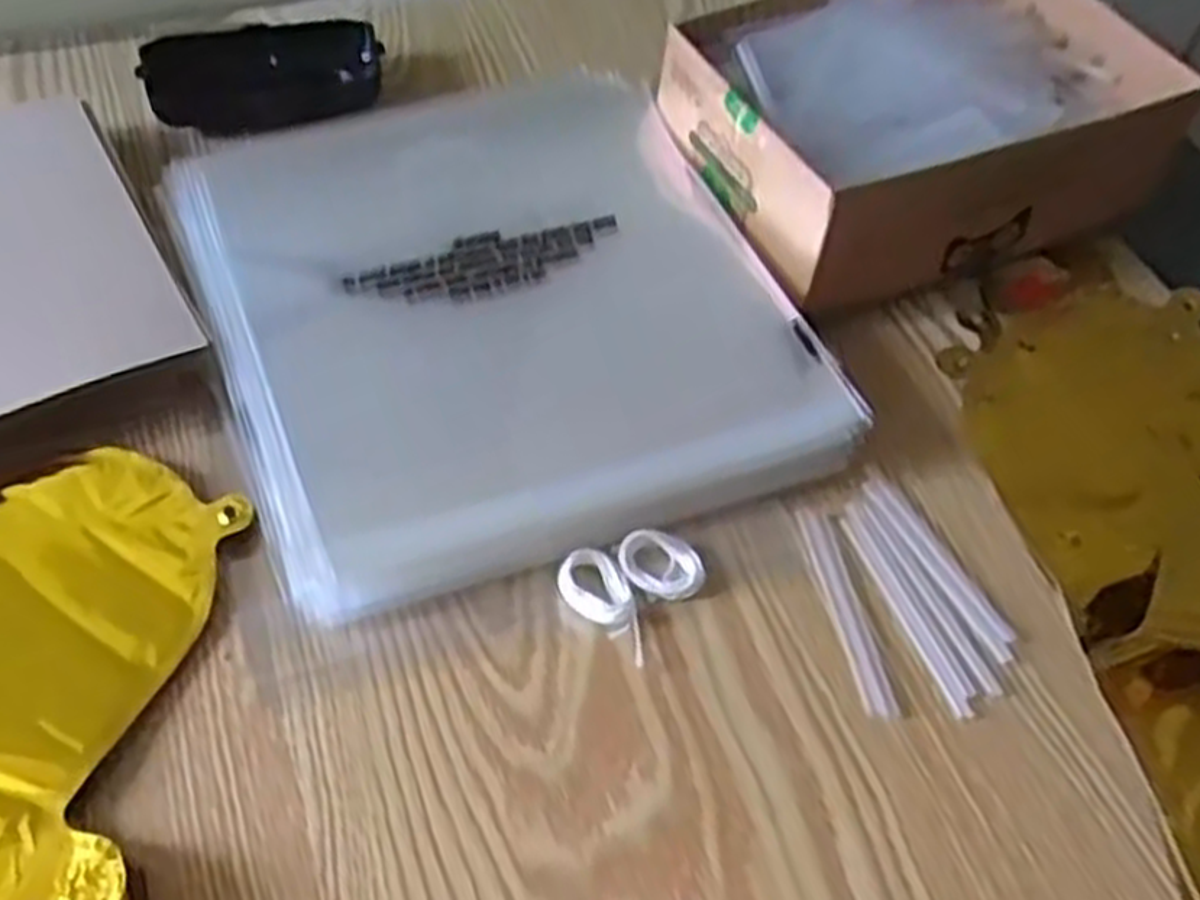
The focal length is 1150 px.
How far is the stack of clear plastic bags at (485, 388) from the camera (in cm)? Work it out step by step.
Endpoints: (267, 533), (838, 361)
Physical size ≈ 23.7 cm
Apparent size = √((838 - 267)² + (533 - 361)²) = 596 px
Distance = focal length × physical size / apparent size = 1150 × 23.7 / 596 = 45.7 cm
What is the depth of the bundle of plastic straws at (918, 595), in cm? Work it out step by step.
Endpoints: (863, 481), (969, 718)
Physical size ≈ 8.9 cm
Apparent size = √((969 - 863)² + (718 - 481)²) = 260 px
Distance = focal length × physical size / apparent size = 1150 × 8.9 / 260 = 39.4 cm
